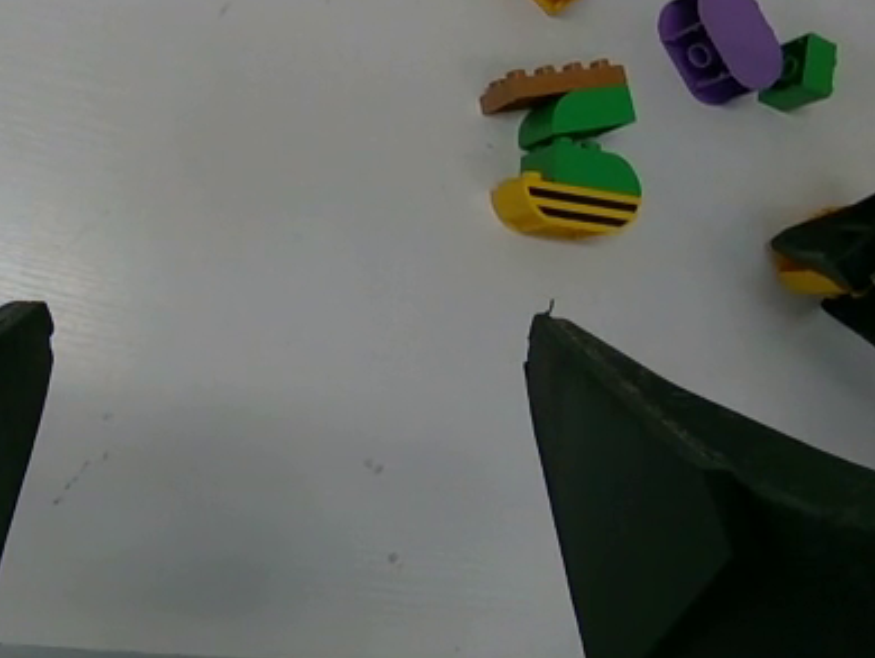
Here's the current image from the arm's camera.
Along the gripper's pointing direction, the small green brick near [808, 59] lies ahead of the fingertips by 28.1 cm.
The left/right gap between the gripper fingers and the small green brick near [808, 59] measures 26.1 cm to the right.
